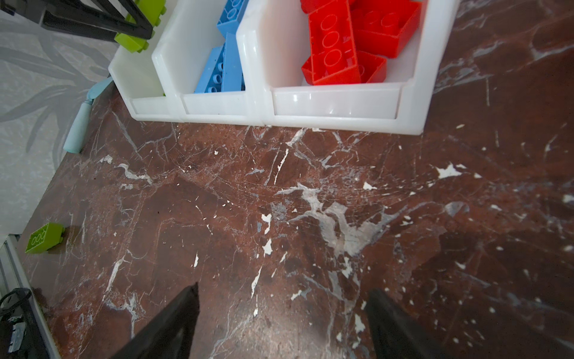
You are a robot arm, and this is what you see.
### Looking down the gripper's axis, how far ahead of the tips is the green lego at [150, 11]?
22.6 centimetres

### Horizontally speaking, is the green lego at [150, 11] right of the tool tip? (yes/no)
No

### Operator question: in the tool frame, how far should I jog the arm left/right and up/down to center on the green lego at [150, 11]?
14.3 centimetres left / 14.5 centimetres up

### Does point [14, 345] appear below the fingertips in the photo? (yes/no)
Yes

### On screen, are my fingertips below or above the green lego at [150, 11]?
Below

